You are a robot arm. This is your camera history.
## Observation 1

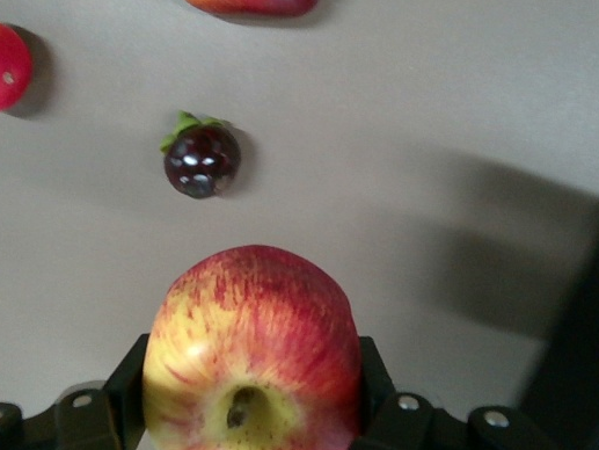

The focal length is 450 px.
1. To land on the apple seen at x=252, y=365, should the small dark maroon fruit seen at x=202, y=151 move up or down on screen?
down
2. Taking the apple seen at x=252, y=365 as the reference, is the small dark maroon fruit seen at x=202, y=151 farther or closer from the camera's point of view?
farther
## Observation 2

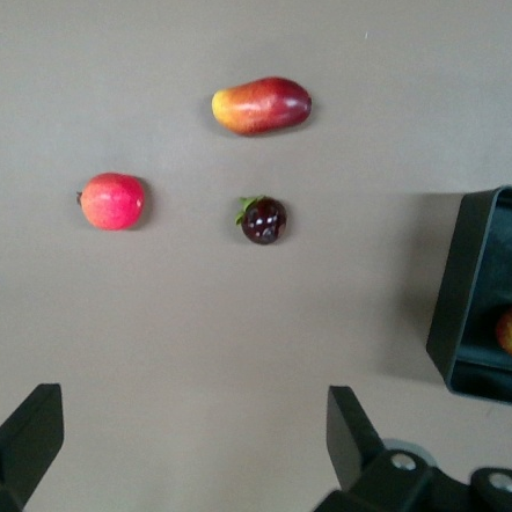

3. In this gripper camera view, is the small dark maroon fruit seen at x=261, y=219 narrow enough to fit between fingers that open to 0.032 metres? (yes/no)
no
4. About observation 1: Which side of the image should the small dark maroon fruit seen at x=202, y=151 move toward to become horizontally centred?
right
